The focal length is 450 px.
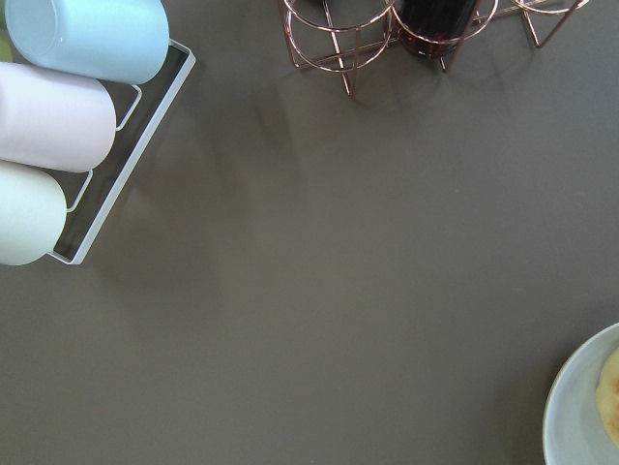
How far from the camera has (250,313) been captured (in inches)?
15.96

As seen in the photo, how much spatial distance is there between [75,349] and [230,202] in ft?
0.639

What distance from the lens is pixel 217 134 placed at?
426 mm

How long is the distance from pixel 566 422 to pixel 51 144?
44.9 cm

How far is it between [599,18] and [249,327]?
43.0cm

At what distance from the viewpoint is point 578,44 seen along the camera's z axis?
0.413m

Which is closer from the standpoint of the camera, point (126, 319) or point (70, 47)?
point (70, 47)

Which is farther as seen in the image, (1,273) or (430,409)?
(1,273)

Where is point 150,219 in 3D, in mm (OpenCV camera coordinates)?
(-149, -15, 421)

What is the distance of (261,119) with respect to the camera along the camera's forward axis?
0.424m

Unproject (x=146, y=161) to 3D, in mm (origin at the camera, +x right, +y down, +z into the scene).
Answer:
(-155, -70, 427)

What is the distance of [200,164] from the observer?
1.389 feet

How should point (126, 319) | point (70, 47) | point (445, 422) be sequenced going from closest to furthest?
point (70, 47)
point (445, 422)
point (126, 319)

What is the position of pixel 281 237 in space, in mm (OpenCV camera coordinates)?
(-26, 2, 411)

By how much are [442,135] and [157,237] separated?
0.279 metres

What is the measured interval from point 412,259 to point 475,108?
150 mm

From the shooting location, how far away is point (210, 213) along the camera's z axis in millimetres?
418

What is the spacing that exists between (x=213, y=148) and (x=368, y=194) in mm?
151

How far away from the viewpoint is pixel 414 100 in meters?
0.417

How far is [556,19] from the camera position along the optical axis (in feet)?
1.369

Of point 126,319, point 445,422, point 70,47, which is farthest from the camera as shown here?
point 126,319

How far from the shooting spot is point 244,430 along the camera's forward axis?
0.395 metres

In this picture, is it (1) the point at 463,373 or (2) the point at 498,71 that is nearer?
(1) the point at 463,373
